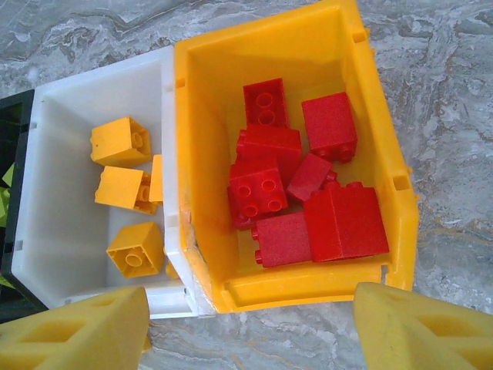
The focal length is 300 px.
<question>Is the red lego at 331,131 more than 20 cm distant from the gripper fingertips along a straight line?</question>
<answer>Nope</answer>
<question>are the fingers sitting to the left of the orange-yellow container at 313,45?</question>
<answer>Yep</answer>
<question>Does a forward translation of 8 cm leave the gripper's fingertips short of the point level with the orange-yellow container at 313,45?</question>
<answer>Yep</answer>
<question>robot gripper, reach the orange-yellow container at 313,45: which vertical image direction?</question>
<answer>Up</answer>
